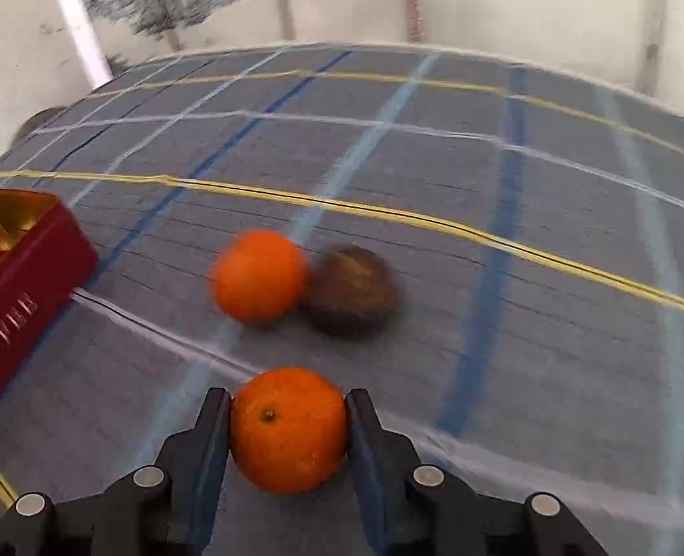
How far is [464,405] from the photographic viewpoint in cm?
13.6

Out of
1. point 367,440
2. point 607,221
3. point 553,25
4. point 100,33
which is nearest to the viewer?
point 367,440

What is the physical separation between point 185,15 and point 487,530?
150.2cm

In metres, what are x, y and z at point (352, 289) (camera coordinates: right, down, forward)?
(0.004, 0.004, 0.149)

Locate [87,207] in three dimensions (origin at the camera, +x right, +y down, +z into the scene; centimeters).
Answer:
(-19.1, -5.7, 25.8)

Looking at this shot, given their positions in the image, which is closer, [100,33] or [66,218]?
[66,218]

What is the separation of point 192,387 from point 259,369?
2.9 cm

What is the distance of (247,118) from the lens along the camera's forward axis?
324 mm

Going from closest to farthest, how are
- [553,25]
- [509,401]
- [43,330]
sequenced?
[509,401]
[43,330]
[553,25]

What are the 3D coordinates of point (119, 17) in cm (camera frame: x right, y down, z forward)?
(-83.0, -105.7, 116.0)

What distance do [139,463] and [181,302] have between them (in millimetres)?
81

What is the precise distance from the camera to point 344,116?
0.999ft

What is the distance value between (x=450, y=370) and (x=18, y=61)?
1882 millimetres

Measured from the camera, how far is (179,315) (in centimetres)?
17.6

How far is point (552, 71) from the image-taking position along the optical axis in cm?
37.9

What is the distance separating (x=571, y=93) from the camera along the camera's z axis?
33.3 centimetres

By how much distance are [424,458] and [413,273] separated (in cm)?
8.5

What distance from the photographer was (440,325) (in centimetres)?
16.2

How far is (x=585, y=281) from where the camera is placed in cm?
17.0

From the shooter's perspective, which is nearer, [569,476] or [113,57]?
[569,476]

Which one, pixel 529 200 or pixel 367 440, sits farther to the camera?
pixel 529 200

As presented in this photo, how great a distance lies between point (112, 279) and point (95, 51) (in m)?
1.784

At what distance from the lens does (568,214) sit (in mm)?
204
